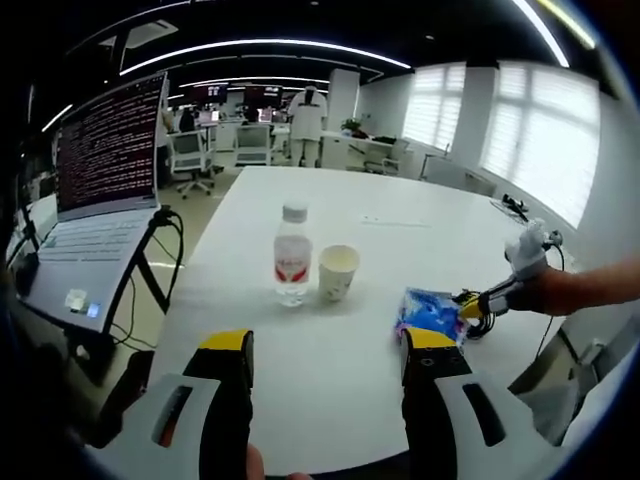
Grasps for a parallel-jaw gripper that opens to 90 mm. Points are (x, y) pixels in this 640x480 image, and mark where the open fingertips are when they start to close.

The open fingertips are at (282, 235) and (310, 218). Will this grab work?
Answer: Yes

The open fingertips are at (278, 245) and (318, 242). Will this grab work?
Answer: No

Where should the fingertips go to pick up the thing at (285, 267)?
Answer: [[274, 227], [314, 229]]

